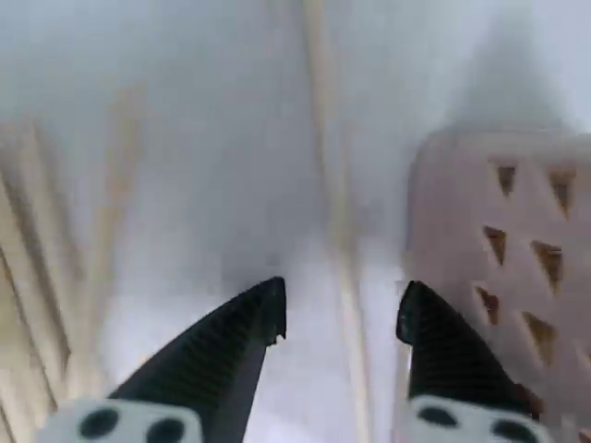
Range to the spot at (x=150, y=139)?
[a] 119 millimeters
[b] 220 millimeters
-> [a]
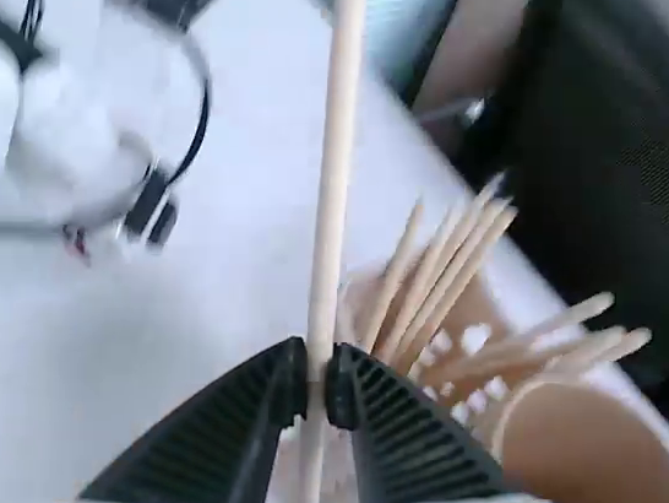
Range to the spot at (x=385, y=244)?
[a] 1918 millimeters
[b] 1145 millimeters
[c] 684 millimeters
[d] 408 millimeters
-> [d]
